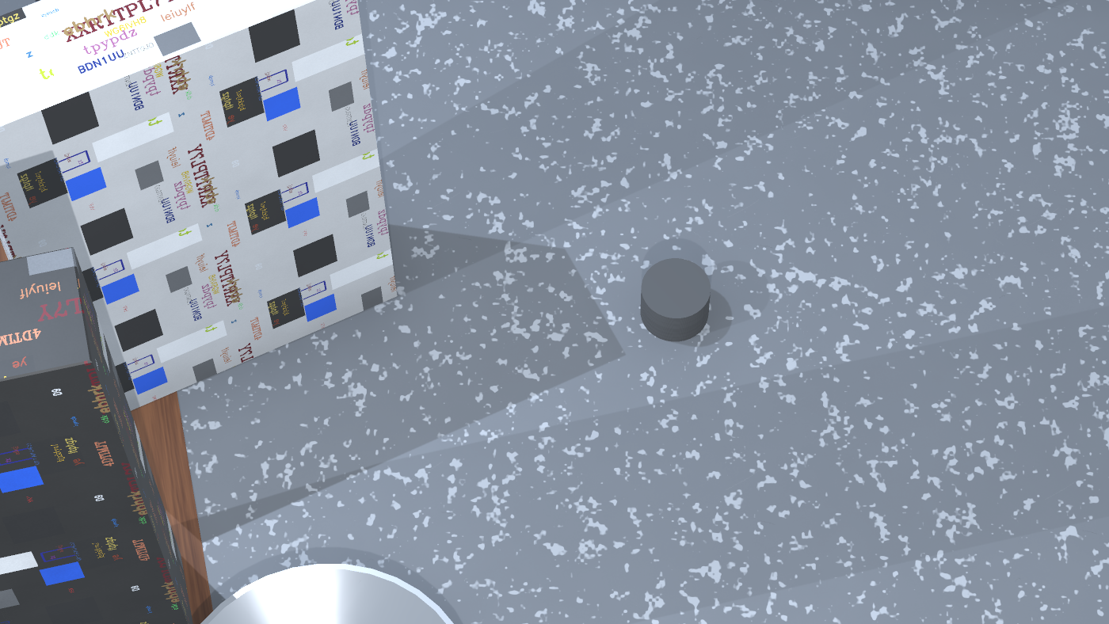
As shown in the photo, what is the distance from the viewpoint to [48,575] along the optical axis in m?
1.166

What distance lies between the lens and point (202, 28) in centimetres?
112.1

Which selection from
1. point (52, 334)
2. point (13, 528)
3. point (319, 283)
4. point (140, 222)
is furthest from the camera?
point (319, 283)

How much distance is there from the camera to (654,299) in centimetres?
134.8

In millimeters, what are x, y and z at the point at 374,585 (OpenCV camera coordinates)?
(-90, 137, 1277)

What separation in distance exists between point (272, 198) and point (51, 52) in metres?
0.163

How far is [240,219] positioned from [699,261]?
27.4 centimetres

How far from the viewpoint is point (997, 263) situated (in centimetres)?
138.7

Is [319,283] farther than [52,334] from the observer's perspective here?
Yes

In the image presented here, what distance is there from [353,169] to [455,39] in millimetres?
228

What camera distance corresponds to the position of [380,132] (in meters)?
1.432

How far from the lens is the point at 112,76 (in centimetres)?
110.9

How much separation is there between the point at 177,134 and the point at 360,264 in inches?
7.59

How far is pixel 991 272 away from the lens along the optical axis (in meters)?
1.384

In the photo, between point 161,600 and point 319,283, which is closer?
point 161,600

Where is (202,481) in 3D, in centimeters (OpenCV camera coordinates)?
(-18.4, 8.8, 132.9)

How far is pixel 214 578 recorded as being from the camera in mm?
1302

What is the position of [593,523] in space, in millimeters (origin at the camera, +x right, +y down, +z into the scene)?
(20, 109, 1314)

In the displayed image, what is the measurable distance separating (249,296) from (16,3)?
287mm

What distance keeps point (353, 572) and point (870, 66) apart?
16.78 inches

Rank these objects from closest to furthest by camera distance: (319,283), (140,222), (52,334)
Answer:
(52,334), (140,222), (319,283)

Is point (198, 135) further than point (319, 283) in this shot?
No

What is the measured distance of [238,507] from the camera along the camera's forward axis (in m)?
1.321
